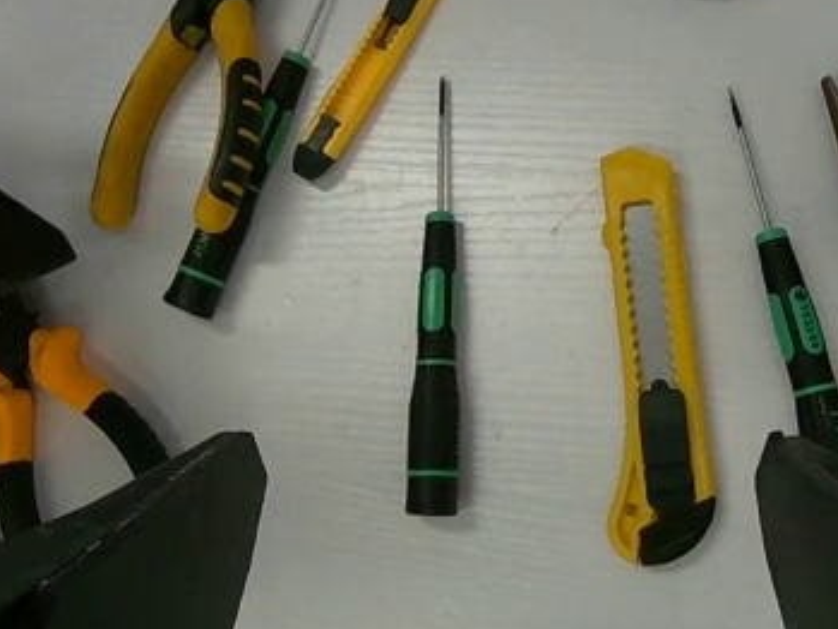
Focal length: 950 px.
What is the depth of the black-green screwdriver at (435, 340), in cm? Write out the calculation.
True size ~ 14.3 cm
Endpoints: (431, 515), (441, 80)
Size in the image = sqrt((441 - 431)**2 + (515 - 80)**2) = 435 px
Depth = focal length * true size / size in the image = 950 * 14.3 / 435 = 31.2 cm
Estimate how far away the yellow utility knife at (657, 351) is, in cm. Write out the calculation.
True size ~ 12.3 cm
Endpoints: (654, 154), (662, 562)
Size in the image = sqrt((662 - 654)**2 + (562 - 154)**2) = 408 px
Depth = focal length * true size / size in the image = 950 * 12.3 / 408 = 28.6 cm
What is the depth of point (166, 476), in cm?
12.1
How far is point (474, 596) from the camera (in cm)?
29.6
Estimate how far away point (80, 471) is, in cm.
33.5
